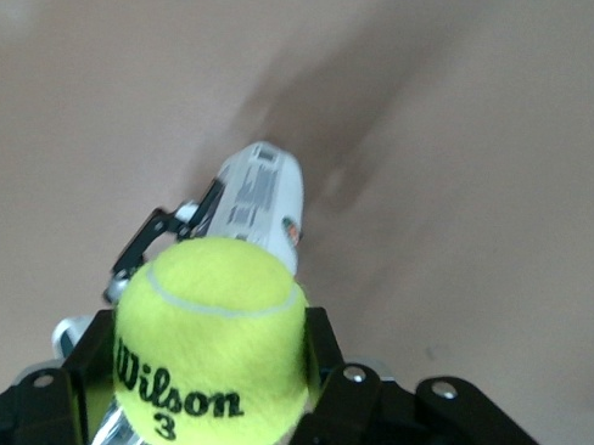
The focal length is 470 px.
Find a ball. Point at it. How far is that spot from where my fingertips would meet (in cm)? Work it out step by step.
Where the fingertips would meet: pixel (211, 327), depth ≈ 16.4 cm
Ball: pixel (208, 360), depth ≈ 12.0 cm
Forward = object depth - fingertip depth = 12.0 - 16.4 = -4.4 cm
Right of the fingertips ≈ 0.2 cm
Down from the fingertips ≈ -0.7 cm
Straight-line distance = sqrt(forward^2 + right^2 + down^2) = sqrt((-4.4)^2 + 0.2^2 + (-0.7)^2) = 4.5 cm
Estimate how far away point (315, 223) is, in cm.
50.2
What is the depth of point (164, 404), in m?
0.120
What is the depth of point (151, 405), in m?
0.121
